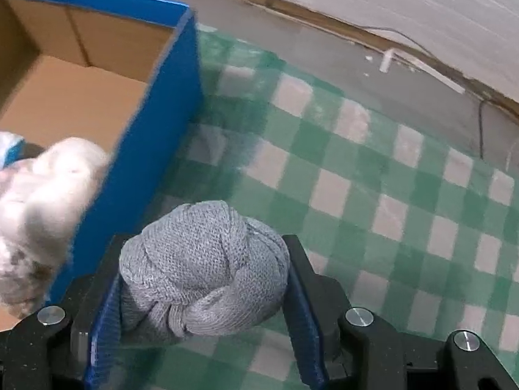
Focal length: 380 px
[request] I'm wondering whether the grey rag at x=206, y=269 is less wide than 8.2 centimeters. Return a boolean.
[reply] True
